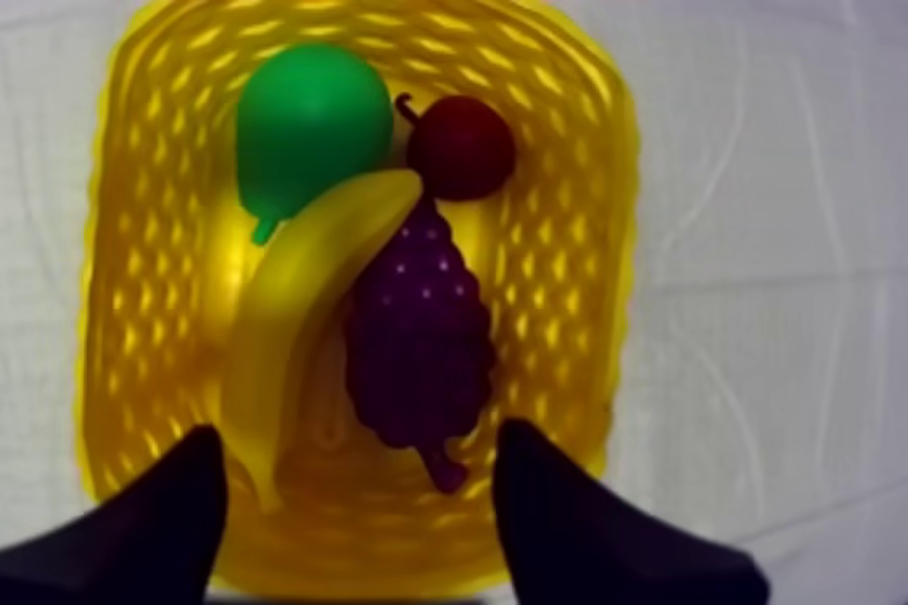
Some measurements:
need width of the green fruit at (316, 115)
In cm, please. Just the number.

6.8

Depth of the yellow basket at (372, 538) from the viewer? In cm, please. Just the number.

23.9

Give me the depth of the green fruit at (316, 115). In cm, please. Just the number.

22.6

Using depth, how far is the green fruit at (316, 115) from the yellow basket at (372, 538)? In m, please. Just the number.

0.167

